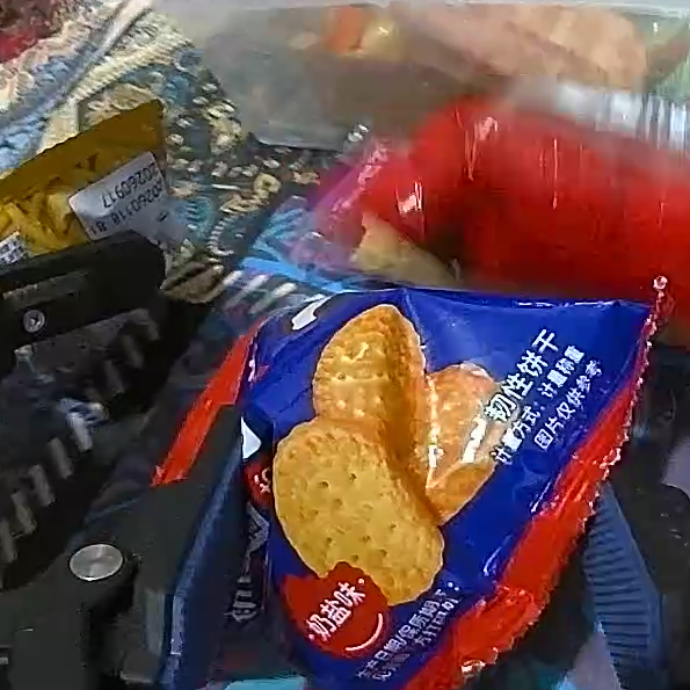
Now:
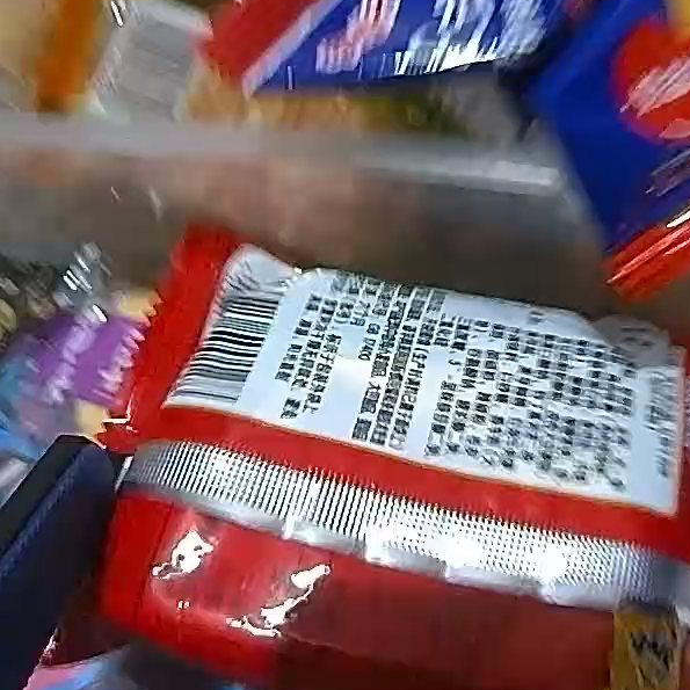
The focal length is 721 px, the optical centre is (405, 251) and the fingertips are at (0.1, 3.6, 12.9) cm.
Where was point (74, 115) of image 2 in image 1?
out of view
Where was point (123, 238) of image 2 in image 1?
[397, 105]
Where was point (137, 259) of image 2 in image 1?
[408, 120]
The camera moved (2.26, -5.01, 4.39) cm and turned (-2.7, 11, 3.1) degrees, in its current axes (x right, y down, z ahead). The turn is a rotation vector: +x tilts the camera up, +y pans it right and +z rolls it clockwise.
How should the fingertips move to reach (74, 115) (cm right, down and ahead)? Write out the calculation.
Match in image 1: out of view, so can't triangulate
Depth by eye ≈ 13.9 cm
Right of the camera ≈ -7.0 cm
Down from the camera ≈ -2.9 cm
From the fingertips = (right, down, depth) - fingertips = (-7.0, -2.9, 13.9) - (0.1, 3.6, 12.9) = (-7.1, -6.5, 1.0) cm
Between the fingers? no
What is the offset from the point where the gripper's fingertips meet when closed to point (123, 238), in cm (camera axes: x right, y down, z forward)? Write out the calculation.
Match in image 1: (397, 105)
Lens distortion: significant, but it mostly cancels in the depth
With the camera's turn undone = (397, 105) rotated by (2.7, -11, -3.1) degrees = (247, 70)
Disparity in y = 70 - 238 = -168 px
Pixels from centre = 70 - 251 = -181 px
Depth = (focal length × move down - pixels from centre × move ahead) / disparity = (721 × (-5.01) - (-181) × 4.39) / (-168) = (-3612.21 - (-794.59)) / (-168) = -2817.62 / (-168) = 16.8 cm
Right of the camera ≈ -7.0 cm
Down from the camera ≈ -0.3 cm
From the fingertips = (right, down, depth) - fingertips = (-7.0, -0.3, 16.8) - (0.1, 3.6, 12.9) = (-7.1, -3.9, 3.9) cm
Between the fingers? no
